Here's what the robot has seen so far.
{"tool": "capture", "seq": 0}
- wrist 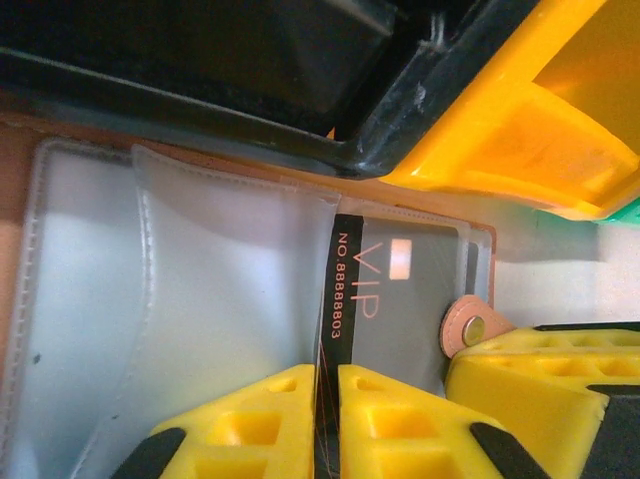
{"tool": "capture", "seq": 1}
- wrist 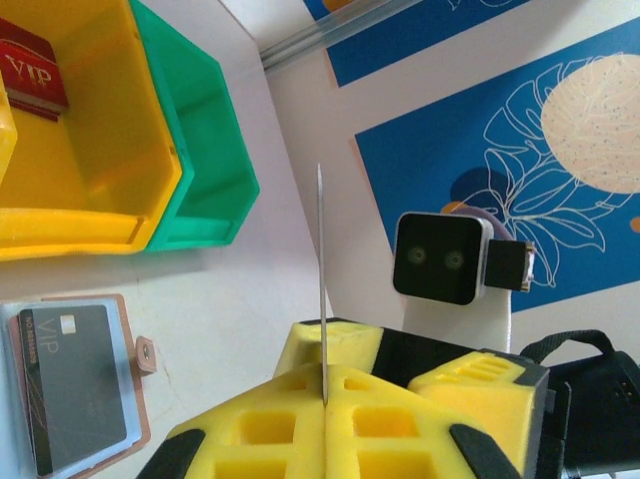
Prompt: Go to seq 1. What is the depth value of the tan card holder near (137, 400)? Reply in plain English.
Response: The tan card holder near (137, 400) appears at a camera distance of 26.5 centimeters.

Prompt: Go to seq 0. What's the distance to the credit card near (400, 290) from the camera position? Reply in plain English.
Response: The range from the camera to the credit card near (400, 290) is 10.6 centimeters.

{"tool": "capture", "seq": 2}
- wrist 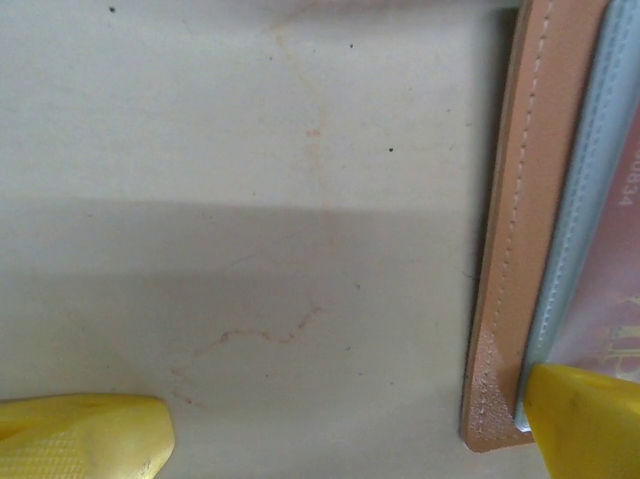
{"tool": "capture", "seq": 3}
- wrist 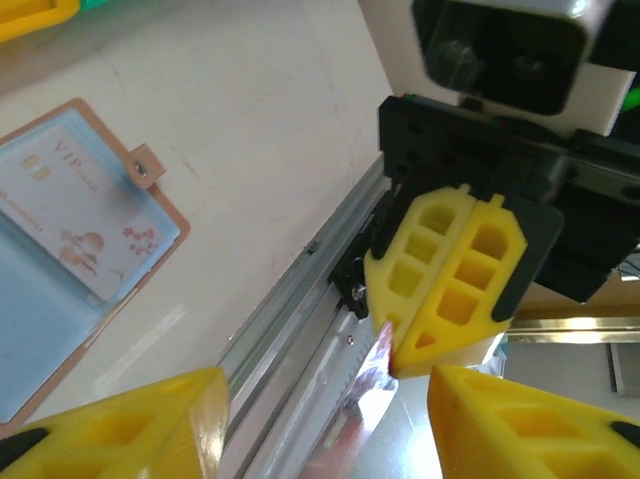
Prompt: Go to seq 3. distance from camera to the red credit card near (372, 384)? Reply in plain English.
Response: Looking through the camera, the red credit card near (372, 384) is about 12.5 centimeters away.

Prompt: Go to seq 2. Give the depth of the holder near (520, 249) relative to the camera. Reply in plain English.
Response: Measured from the camera, the holder near (520, 249) is 7.1 centimeters away.

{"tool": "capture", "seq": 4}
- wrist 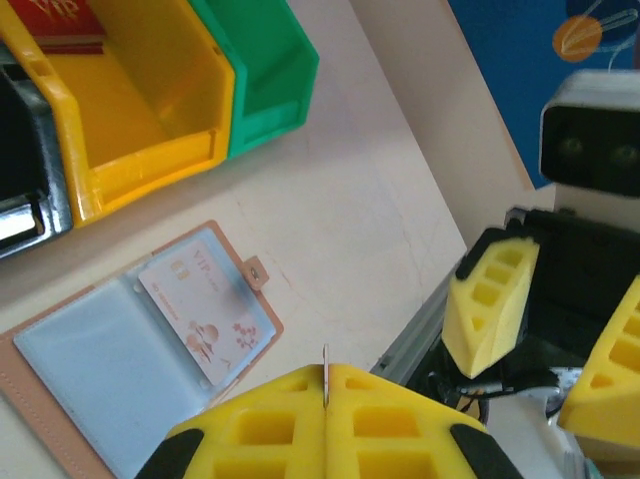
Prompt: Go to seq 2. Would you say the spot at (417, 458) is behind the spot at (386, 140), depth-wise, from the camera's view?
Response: Yes.

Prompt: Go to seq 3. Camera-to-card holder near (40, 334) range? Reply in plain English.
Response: The range from the camera to the card holder near (40, 334) is 19.2 centimeters.

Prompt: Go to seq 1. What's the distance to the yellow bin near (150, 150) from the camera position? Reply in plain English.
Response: The distance between the lens and the yellow bin near (150, 150) is 27.1 centimeters.

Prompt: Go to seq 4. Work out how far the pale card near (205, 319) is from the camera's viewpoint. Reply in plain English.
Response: The depth of the pale card near (205, 319) is 26.0 centimeters.

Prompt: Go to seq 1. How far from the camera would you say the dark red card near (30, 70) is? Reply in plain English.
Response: Looking through the camera, the dark red card near (30, 70) is about 26.2 centimeters away.

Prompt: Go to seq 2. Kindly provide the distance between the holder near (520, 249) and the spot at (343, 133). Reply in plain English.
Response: Taking depth into account, the holder near (520, 249) and the spot at (343, 133) are 3.8 centimeters apart.

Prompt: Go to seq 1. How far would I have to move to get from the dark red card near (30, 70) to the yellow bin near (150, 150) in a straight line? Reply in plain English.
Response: Between the dark red card near (30, 70) and the yellow bin near (150, 150), the distance is 9.4 centimeters.

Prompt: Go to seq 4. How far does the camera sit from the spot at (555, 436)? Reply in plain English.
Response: As far as I can tell, the spot at (555, 436) is 68.8 centimeters from the camera.

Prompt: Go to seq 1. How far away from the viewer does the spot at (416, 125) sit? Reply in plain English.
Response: From the lens, the spot at (416, 125) is about 76.9 centimeters away.

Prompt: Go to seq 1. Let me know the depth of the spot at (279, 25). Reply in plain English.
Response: The picture puts the spot at (279, 25) at a depth of 79.6 centimeters.

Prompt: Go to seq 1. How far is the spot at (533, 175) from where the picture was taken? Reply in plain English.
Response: The spot at (533, 175) is at a depth of 68.9 centimeters.

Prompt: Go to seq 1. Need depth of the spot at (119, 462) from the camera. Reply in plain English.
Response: The distance from the camera to the spot at (119, 462) comes out to 24.4 centimeters.

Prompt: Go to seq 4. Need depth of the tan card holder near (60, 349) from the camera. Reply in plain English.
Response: The tan card holder near (60, 349) has a depth from the camera of 19.6 centimeters.

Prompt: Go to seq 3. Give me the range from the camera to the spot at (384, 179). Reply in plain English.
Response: The spot at (384, 179) lies at roughly 53.8 centimeters from the camera.

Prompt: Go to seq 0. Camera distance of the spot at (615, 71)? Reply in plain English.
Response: As far as I can tell, the spot at (615, 71) is 14.0 centimeters from the camera.

